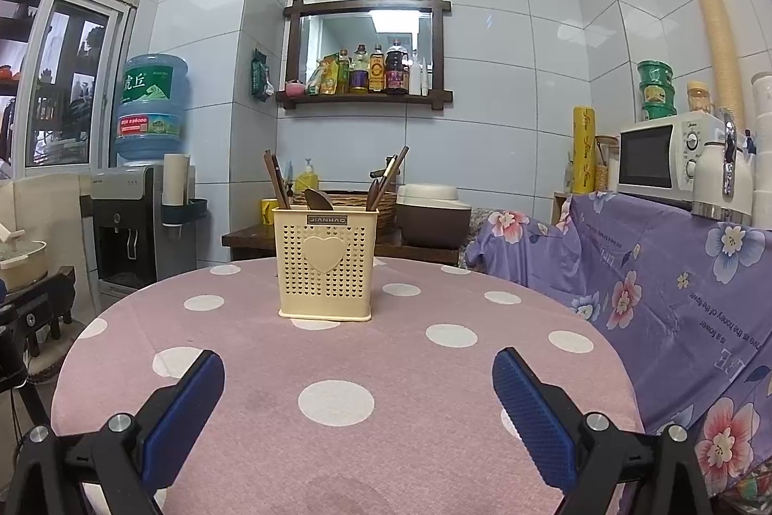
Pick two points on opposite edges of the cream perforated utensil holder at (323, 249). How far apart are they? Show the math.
Real size ≈ 13.0 cm
Edges: (277, 260), (372, 265)
Size in the image = √((372 - 277)² + (265 - 260)²) = 95 px
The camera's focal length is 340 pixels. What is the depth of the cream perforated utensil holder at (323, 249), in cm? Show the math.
Depth = focal length × real size / size in the image = 340 × 13.0 / 95 = 46.5 cm
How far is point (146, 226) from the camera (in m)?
0.919
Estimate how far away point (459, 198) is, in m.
1.391
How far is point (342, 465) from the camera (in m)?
0.211
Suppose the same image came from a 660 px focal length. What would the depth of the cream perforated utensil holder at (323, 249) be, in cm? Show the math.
Depth = focal length × real size / size in the image = 660 × 13.0 / 95 = 90.3 cm
